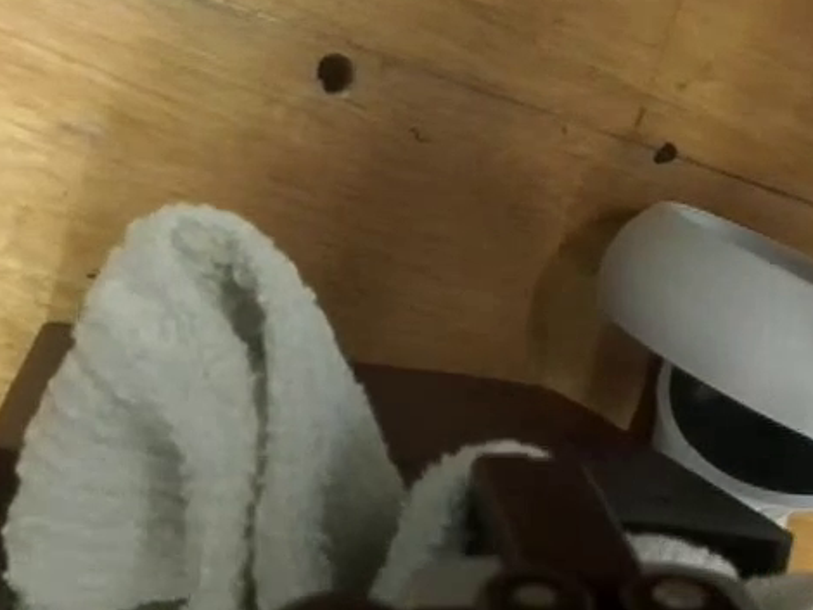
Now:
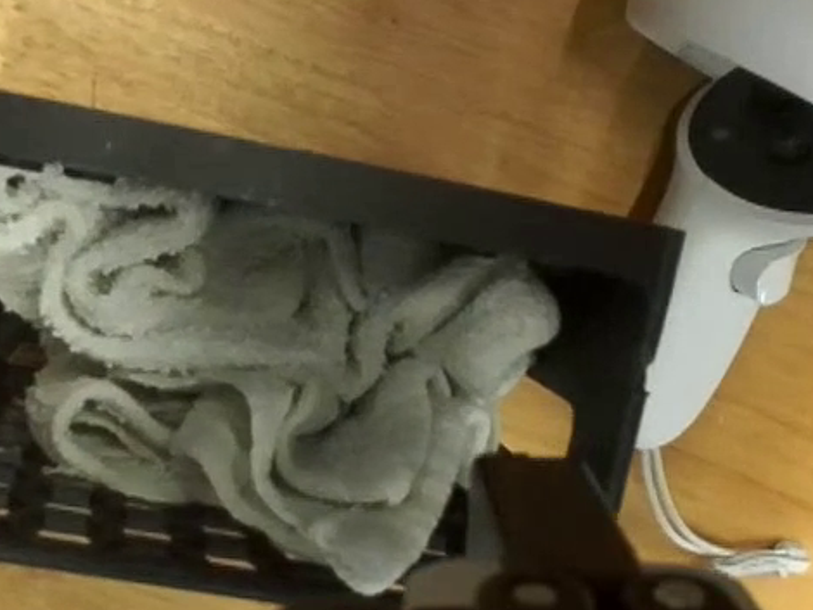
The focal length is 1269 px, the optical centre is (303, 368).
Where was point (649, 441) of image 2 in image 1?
out of view
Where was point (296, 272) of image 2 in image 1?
out of view
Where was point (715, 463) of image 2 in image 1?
out of view
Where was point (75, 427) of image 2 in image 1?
out of view
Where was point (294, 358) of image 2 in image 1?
out of view
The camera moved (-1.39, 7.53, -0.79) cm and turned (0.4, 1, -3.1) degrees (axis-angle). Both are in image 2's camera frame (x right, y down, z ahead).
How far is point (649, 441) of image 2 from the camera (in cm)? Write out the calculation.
In image 1: out of view, so can't triangulate
Depth by eye ≈ 34.6 cm
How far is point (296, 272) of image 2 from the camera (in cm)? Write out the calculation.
In image 1: out of view, so can't triangulate
Depth by eye ≈ 26.9 cm
